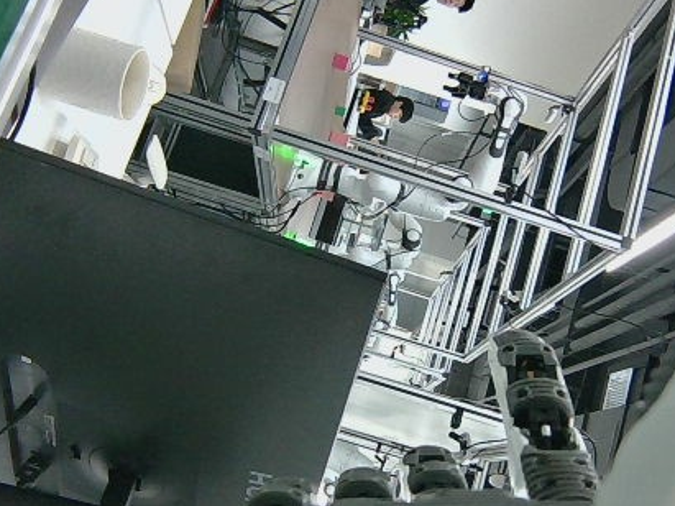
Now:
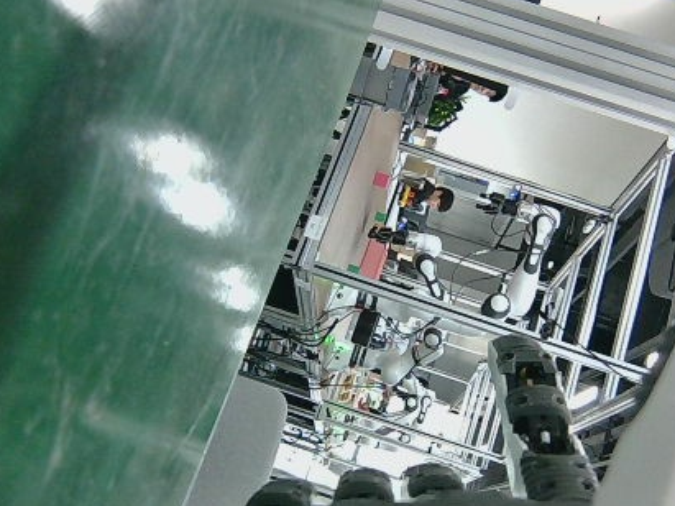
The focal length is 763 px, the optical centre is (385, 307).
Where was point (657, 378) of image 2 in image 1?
on the gripper
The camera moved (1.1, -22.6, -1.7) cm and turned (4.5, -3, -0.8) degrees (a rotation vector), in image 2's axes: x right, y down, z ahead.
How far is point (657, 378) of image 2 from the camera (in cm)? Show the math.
Match in image 1: it moves with the camera, so can't triangulate
Depth by eye ≈ 8.2 cm
